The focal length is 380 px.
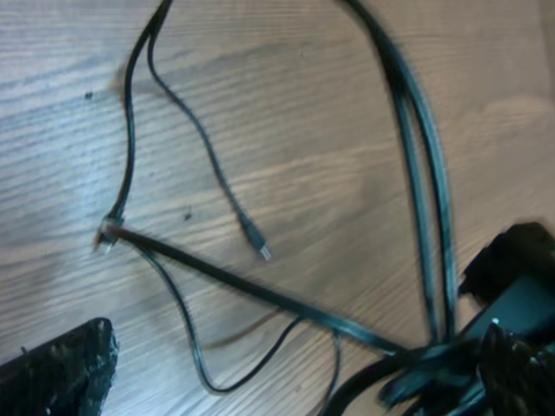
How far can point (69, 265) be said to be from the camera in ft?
0.93

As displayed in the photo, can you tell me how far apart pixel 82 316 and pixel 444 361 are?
258 mm

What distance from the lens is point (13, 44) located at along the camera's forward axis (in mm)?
271

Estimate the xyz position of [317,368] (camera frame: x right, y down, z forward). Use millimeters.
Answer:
(42, 168, 391)

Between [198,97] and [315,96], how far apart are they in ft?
0.42

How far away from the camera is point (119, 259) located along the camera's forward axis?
0.987ft

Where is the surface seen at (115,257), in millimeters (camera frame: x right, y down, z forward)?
(-125, 38, 300)

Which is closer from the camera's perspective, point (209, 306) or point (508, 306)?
point (508, 306)

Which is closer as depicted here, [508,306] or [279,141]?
[508,306]

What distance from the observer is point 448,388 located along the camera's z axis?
0.430 feet

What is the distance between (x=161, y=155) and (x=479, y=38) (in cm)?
52.2

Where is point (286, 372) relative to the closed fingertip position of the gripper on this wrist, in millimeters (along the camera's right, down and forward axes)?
(3, 130, 278)

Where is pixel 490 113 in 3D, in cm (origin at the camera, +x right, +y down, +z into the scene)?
(33.8, -15.0, 57.0)

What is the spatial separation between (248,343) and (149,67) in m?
0.26

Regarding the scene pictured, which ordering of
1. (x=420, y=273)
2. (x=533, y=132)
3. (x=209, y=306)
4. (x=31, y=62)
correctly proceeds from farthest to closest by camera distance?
(x=533, y=132), (x=420, y=273), (x=209, y=306), (x=31, y=62)

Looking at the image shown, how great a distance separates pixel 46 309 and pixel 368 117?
1.185ft

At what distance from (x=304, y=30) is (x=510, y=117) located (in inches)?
16.35

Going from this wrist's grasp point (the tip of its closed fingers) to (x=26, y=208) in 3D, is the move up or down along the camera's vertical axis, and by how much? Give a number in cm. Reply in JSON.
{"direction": "up", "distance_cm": 3.3}

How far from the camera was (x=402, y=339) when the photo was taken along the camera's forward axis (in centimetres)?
45.7

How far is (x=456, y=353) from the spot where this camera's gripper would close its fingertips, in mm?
74

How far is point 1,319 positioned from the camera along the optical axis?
0.867 feet

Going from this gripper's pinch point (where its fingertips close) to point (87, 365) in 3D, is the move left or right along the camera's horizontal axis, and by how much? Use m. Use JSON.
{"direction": "left", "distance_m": 0.048}

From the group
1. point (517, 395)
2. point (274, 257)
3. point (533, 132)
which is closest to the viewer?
point (517, 395)

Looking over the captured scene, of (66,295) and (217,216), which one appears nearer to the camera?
(66,295)

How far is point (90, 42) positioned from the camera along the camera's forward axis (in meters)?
0.29

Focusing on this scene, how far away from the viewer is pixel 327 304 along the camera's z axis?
400 millimetres

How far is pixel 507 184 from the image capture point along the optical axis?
589 mm
